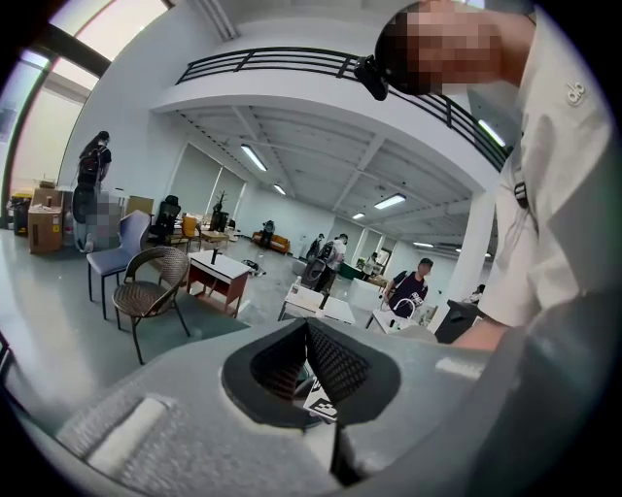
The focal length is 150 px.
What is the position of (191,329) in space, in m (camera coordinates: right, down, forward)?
(-1.038, 0.743, 1.002)

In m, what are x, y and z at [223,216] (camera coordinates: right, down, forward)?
(-2.769, -0.965, 4.337)

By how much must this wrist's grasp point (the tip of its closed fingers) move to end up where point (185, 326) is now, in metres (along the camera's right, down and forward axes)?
(-0.997, 0.593, 0.776)

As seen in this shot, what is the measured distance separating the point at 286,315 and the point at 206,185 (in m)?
4.42

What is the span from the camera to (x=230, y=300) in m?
1.46

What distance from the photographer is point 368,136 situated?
1.62m

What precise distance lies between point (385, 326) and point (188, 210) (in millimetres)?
5113

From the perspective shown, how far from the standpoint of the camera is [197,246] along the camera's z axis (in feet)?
11.30

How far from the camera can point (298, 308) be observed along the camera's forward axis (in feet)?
4.23

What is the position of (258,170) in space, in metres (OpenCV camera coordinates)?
(-1.673, -2.544, 4.428)

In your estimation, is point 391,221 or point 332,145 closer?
point 332,145

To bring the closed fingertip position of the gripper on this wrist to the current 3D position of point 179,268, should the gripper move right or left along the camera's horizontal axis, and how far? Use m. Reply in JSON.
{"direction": "left", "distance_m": 0.890}

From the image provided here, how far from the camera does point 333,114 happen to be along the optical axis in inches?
47.19

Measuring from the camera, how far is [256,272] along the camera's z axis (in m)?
3.36

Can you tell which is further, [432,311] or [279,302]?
[432,311]

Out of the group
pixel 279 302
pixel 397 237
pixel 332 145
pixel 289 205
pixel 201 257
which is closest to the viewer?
pixel 201 257

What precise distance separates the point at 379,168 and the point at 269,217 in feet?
12.05

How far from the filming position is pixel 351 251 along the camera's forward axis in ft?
15.20

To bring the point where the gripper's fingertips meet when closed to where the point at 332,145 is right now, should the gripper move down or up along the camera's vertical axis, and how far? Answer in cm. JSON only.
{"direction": "up", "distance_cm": 173.4}

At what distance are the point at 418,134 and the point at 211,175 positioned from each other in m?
4.97

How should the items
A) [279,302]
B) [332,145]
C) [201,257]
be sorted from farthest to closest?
[279,302] > [332,145] > [201,257]

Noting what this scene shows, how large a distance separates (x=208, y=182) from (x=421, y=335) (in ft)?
18.05

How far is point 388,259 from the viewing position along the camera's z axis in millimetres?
4227

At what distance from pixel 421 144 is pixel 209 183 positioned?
16.686ft

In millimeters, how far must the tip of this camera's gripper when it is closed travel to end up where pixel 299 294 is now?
1437

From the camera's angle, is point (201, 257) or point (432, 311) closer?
point (201, 257)

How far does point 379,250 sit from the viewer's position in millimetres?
4256
